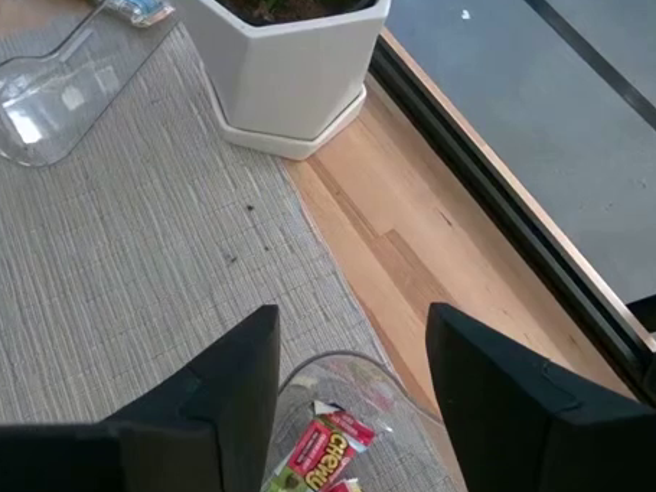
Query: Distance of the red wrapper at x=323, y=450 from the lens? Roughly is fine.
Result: 0.3 metres
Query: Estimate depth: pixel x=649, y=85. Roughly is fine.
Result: 1.6 metres
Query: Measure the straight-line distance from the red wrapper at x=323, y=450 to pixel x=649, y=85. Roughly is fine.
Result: 1.8 metres
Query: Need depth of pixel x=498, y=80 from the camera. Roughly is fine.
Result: 1.6 metres
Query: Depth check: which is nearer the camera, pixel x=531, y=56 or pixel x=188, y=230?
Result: pixel x=188, y=230
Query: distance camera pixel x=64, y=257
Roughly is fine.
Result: 0.3 metres
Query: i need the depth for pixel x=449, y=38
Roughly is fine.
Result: 1.6 metres
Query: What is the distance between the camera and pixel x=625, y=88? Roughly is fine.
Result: 1.6 metres
